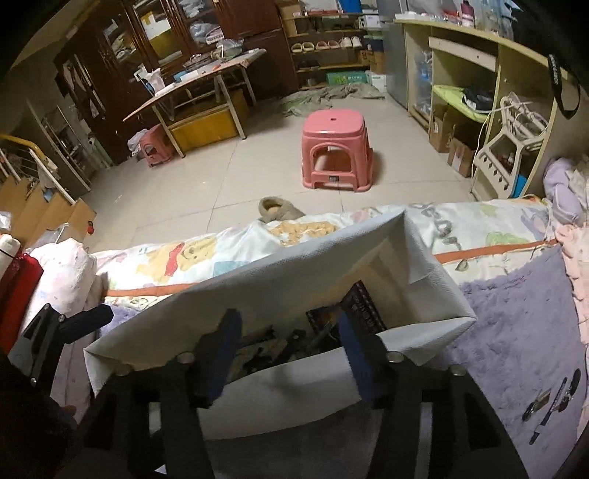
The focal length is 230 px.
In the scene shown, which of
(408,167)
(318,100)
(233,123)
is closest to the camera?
(408,167)

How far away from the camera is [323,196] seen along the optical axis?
877 millimetres

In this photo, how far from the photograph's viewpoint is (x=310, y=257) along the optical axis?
0.150 metres

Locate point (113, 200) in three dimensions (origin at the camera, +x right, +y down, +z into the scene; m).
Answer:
(-1.575, -0.490, 1.498)

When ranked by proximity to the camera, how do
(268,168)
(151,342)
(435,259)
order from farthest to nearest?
(268,168) > (151,342) > (435,259)

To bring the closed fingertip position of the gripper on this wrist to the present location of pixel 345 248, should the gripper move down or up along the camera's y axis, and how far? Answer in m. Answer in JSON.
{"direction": "up", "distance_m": 0.042}

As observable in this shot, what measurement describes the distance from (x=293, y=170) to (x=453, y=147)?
0.779 meters

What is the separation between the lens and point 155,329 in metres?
0.164

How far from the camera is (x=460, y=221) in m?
0.317

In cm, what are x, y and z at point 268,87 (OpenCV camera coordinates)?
(-19.5, -143.2, 152.9)

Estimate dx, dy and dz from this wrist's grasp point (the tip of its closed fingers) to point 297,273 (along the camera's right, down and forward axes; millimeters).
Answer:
(4, -24, 36)

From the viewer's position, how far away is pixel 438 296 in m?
0.133

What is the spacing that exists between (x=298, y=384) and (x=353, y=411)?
15.3 centimetres

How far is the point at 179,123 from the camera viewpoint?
1.201 meters

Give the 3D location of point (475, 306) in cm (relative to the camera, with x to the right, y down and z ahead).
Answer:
(26.0, 7.1, 23.5)

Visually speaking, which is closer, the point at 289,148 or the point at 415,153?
the point at 415,153

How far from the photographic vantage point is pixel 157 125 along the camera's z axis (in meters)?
1.372

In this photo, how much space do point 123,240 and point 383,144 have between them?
5.177 feet

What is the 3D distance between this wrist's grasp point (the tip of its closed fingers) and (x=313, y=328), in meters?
0.155

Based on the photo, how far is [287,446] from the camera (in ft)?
0.685

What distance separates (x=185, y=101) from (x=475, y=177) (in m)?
1.998

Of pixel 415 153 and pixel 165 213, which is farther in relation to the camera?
pixel 165 213

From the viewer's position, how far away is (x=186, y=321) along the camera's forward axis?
0.170 m

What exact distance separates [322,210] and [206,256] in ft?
1.811

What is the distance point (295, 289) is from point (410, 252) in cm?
9.6

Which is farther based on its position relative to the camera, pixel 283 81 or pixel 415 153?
pixel 283 81

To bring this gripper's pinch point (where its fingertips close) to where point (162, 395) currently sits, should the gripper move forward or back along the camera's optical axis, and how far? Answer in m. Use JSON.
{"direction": "back", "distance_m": 0.078}
